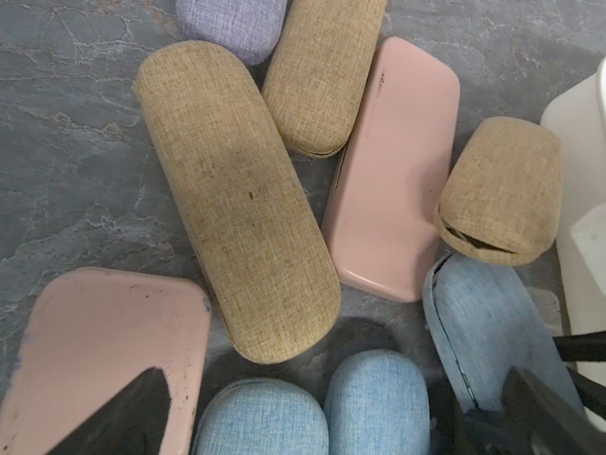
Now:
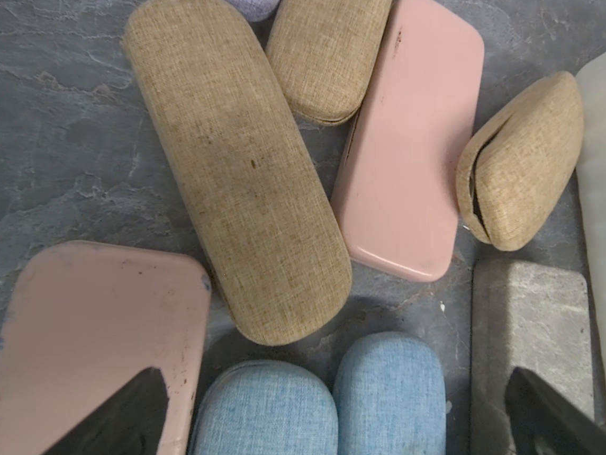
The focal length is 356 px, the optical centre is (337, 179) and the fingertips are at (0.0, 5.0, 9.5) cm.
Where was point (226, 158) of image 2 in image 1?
[227, 191]
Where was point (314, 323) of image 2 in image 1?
[306, 341]
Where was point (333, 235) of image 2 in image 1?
[323, 260]
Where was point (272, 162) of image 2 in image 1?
[268, 193]
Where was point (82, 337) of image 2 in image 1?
[93, 357]
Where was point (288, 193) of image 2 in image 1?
[282, 221]
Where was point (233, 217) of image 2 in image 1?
[232, 244]
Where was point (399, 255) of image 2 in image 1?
[384, 277]
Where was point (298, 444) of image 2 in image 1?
out of view
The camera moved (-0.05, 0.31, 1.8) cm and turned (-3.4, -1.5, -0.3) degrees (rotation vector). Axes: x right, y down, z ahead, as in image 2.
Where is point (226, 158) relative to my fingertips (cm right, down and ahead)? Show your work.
In image 1: (227, 191)
Lens distortion: small
Without the rotation = (227, 191) rotated by (3.4, 1.5, 0.3) degrees = (237, 169)
Shift in x = 237 - 226 = 11 px
Pixels from centre = 237 - 337 = -100 px
Depth = (focal length * move right - pixels from centre * move ahead) / shift = (356 * (-0.05) - (-100) * 1.8) / 11 = (-17.8 - (-180)) / 11 = 162.2 / 11 = 14.7 cm
Right of the camera = (x - centre x) * depth / focal length = (226 - 337) * 14.7 / 356 = -4.6 cm
Down from the camera = (y - centre y) * depth / focal length = (158 - 179) * 14.7 / 356 = -0.9 cm
Offset = (right, down, depth) - fingertips = (-4.6, -0.9, 14.7) - (0.0, 5.0, 9.5) = (-4.6, -5.9, 5.2) cm
Between the fingers? no
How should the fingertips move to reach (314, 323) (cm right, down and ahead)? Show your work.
In image 1: (306, 341)
Lens distortion: small
Without the rotation = (306, 341) rotated by (3.4, 1.5, 0.3) degrees = (315, 316)
Shift in y = 316 - 323 = -7 px, too small to triangulate
Estimated depth: about 16.3 cm
Right of the camera: about -1.1 cm
Down from the camera: about 6.2 cm
Offset = (right, down, depth) - fingertips = (-1.1, 6.2, 16.3) - (0.0, 5.0, 9.5) = (-1.1, 1.2, 6.8) cm
Between the fingers? no
